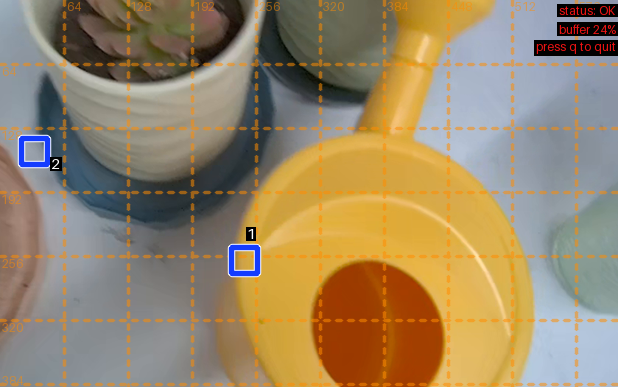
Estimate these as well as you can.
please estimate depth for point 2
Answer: About 0.265 meters.
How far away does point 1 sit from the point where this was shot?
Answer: About 0.150 meters.
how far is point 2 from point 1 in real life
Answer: About 0.186 meters.
